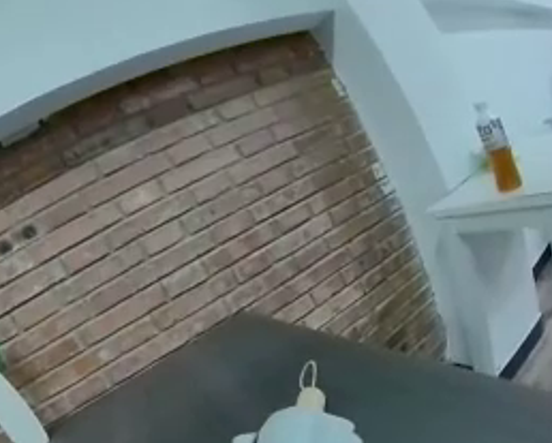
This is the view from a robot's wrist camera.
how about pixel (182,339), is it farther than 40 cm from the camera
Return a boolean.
true

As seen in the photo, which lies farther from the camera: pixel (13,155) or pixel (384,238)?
Of pixel (13,155) and pixel (384,238), the camera is farther from pixel (384,238).

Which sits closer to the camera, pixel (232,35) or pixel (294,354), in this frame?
When pixel (232,35) and pixel (294,354) are compared by distance to the camera, the closer is pixel (294,354).

